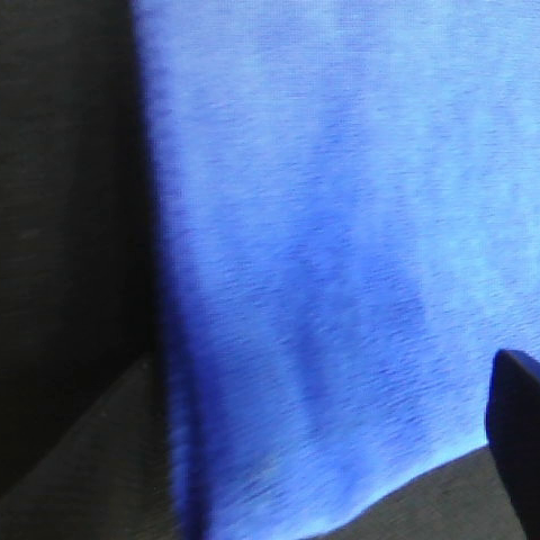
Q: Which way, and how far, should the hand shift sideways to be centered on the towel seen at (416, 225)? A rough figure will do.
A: Right by 3 cm.
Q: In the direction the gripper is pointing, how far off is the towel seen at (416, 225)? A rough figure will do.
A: 5 cm.
